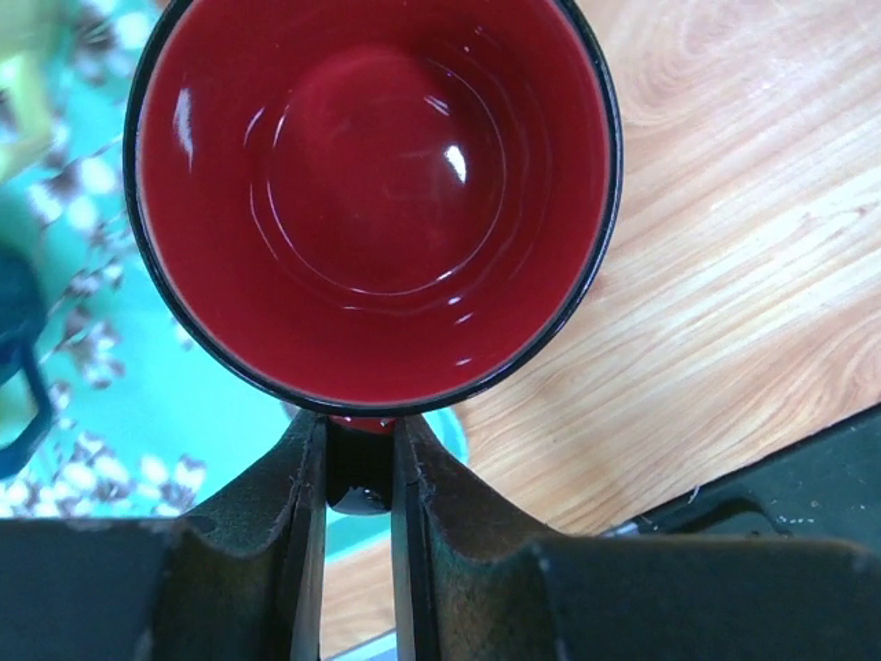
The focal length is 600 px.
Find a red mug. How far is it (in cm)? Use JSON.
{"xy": [375, 152], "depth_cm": 12.6}
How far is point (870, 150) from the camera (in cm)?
20.8
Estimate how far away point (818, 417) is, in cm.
25.2
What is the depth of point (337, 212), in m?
0.129
